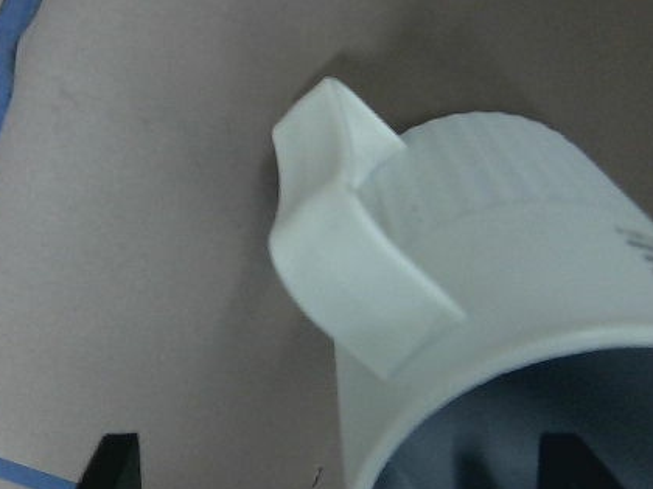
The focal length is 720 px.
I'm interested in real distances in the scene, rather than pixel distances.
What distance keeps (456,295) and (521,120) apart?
86mm

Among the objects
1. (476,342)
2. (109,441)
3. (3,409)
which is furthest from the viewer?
(3,409)

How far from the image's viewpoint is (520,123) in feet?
0.605

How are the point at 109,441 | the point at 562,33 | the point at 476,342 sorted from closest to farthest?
the point at 476,342 → the point at 109,441 → the point at 562,33

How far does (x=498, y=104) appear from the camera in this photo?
0.188 m

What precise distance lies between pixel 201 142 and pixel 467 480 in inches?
4.20

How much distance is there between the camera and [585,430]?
0.179 m

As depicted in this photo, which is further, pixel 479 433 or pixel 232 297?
pixel 232 297

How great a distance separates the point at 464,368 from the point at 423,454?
80 millimetres

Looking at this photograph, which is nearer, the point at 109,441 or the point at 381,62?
the point at 109,441

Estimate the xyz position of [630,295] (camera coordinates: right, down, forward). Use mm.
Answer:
(46, 8, 113)

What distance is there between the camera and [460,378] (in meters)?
0.105

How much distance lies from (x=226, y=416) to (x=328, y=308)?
13.4 cm

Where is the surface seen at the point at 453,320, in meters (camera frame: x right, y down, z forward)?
(0.019, 0.012, 0.113)

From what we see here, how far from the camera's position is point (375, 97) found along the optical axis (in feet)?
0.607

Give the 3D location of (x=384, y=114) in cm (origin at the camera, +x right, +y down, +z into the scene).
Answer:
(1.5, -3.4, 18.7)

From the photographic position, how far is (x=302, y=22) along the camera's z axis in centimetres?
17.4

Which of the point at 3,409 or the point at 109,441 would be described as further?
the point at 3,409

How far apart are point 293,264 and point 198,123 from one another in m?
0.082

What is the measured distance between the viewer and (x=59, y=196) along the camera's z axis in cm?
19.4

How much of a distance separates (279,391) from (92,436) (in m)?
0.065

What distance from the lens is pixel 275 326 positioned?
22.1cm

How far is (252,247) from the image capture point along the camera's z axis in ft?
0.676
